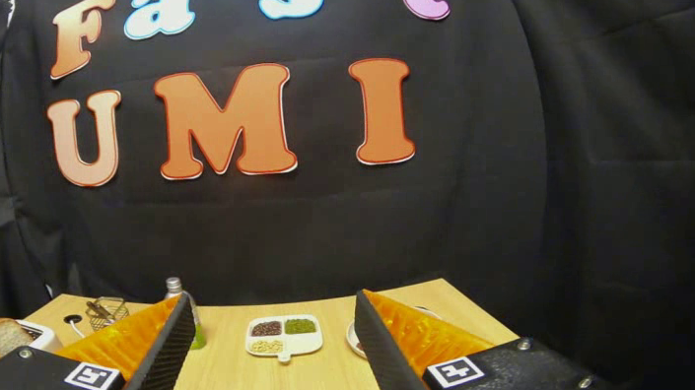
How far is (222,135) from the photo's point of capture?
74.4 cm

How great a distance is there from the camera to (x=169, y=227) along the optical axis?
77.7 centimetres

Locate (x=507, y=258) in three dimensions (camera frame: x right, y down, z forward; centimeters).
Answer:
(53.0, 24.2, 94.5)

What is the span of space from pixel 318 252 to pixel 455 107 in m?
0.579

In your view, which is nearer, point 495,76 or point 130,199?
point 130,199

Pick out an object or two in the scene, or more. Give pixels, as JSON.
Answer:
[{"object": "bottle", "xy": [200, 337]}, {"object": "small wire basket", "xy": [106, 310]}]

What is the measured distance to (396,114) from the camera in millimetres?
803

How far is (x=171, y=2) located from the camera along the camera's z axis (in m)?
0.650

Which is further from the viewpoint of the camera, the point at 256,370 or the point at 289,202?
the point at 289,202

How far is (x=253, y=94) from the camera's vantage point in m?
0.733

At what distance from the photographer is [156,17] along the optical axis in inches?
25.74

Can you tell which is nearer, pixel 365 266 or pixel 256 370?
pixel 256 370

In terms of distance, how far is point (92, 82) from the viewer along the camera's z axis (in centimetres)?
66.8

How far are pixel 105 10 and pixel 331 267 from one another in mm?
1135

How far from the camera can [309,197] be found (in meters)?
0.811

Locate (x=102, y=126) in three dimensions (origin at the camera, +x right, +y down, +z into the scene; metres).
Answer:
(-0.683, -0.213, 0.699)

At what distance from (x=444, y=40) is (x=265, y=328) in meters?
0.952

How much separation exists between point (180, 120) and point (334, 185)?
44.0cm
